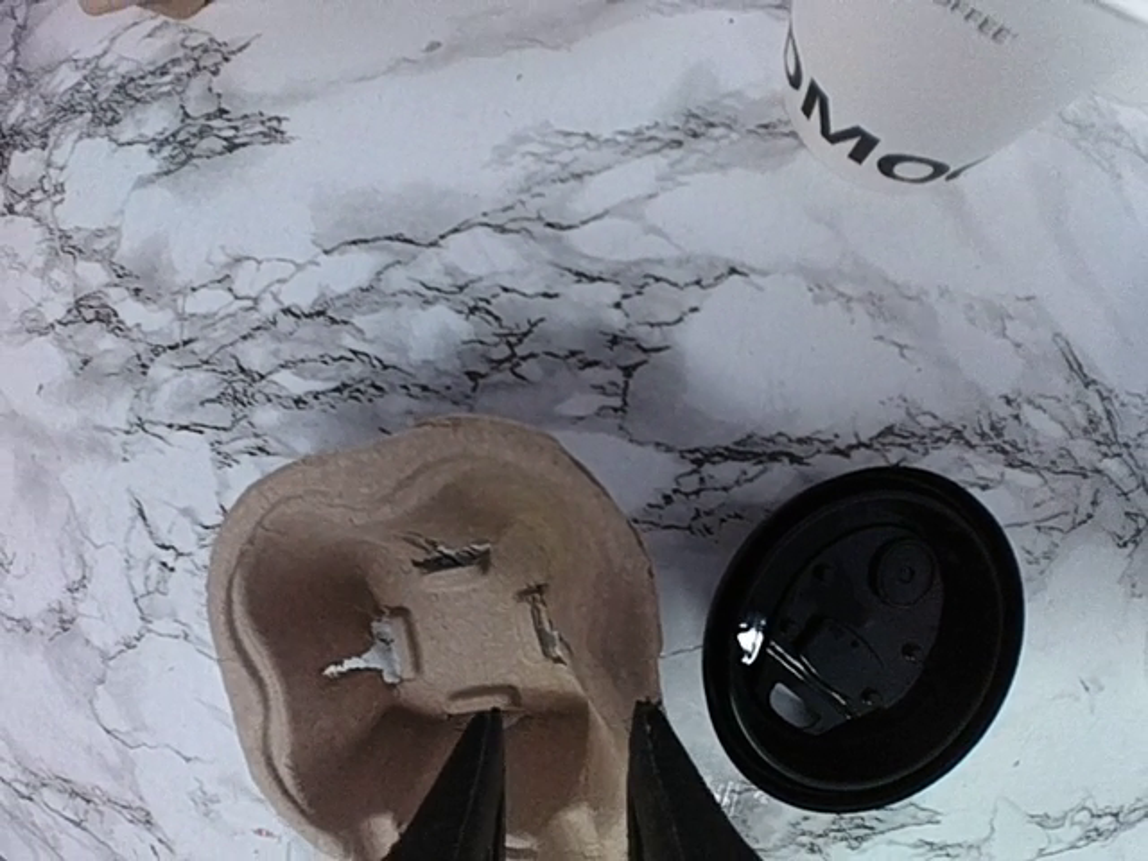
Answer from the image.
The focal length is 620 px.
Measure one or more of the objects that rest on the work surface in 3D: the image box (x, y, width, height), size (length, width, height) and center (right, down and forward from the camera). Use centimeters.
- black plastic cup lid: [703, 468, 321, 345], [8.8, 8.6, 2.2], [7.6, 5.5, 14.3] cm

